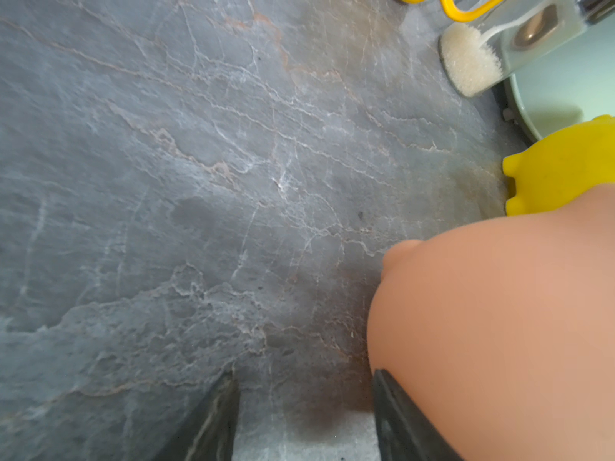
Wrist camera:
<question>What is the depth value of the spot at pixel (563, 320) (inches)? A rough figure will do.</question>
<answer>3 in</answer>
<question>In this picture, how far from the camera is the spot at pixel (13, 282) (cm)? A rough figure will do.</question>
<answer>7 cm</answer>
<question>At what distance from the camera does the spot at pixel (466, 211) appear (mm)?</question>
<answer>221 mm</answer>
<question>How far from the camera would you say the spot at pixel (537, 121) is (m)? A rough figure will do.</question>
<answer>0.29 m</answer>
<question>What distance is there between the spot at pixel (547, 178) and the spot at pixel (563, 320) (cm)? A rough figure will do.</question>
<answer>24 cm</answer>
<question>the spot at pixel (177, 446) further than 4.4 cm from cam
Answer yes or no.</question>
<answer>yes</answer>
